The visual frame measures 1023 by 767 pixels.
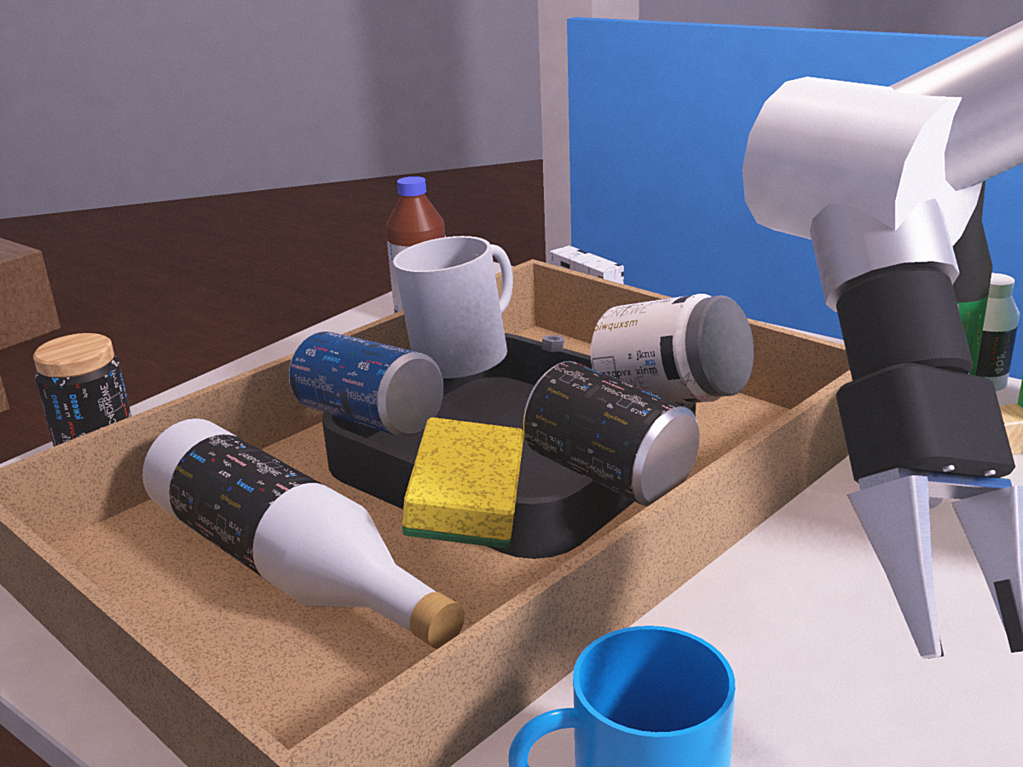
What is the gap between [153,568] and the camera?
30.44 inches

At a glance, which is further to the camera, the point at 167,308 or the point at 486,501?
the point at 167,308

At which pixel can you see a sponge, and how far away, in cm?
[464, 483], 70.6 cm

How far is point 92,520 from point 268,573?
20.9 cm

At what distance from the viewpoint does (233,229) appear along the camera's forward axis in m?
3.711

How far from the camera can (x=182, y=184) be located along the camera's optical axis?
4.085m

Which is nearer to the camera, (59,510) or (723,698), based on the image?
(723,698)

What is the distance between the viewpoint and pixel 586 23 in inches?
56.00

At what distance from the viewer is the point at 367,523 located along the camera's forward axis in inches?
27.69

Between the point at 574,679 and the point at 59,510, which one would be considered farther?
the point at 59,510

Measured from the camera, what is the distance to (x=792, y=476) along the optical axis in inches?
31.96

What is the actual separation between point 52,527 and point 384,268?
2.517 m

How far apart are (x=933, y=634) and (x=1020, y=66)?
0.272 metres

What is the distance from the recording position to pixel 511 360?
1.018m

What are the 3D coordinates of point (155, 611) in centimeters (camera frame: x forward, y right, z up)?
(72.7, -24.5, -15.7)

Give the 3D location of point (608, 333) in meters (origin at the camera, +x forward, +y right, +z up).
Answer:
(0.850, 0.078, 0.040)

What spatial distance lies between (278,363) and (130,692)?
1.153 ft

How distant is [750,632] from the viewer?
2.243ft
